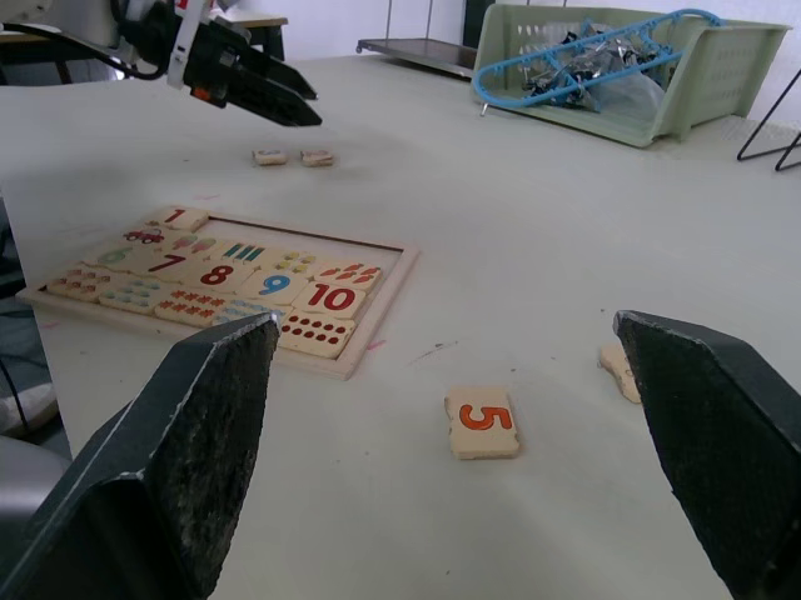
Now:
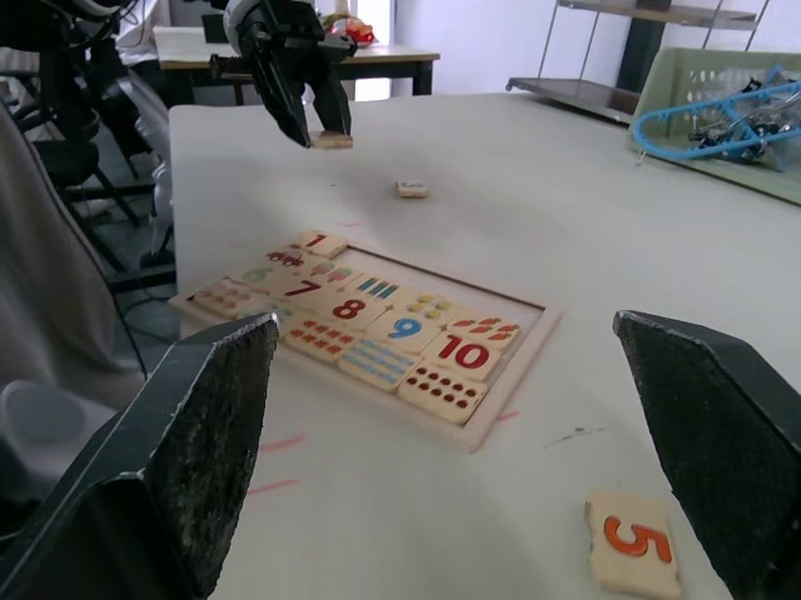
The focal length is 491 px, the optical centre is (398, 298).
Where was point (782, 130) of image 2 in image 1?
[595, 76]
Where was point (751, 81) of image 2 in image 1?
[568, 34]
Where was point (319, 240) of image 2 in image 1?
[178, 215]
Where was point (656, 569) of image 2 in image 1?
[500, 435]
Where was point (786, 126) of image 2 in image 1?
[598, 72]
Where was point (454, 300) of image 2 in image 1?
[319, 253]
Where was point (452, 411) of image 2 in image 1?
[325, 348]
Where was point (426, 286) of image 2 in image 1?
[291, 245]
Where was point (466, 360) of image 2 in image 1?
[334, 303]
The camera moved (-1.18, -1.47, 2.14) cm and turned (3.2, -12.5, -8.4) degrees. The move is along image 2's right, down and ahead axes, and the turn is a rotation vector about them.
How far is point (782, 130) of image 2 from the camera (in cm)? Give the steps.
Match in image 1: (595, 76)
Lens distortion: too large to triangulate
Estimated depth ≈ 50.8 cm
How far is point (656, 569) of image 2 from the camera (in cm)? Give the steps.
Match in image 1: (500, 435)
Lens distortion: small
Corrected for the turn = (500, 435) rotated by (-3.2, 12.5, 8.4) degrees = (596, 499)
Disparity in y = 499 - 569 = -70 px
Pixels from centre = 499 - 298 = 201 px
Depth = (focal length * move down - pixels from centre * move ahead) / disparity = (491 * (-1.47) - 201 * 2.14) / (-70) = (-721.77 - 430.14) / (-70) = -1151.91 / (-70) = 16.5 cm
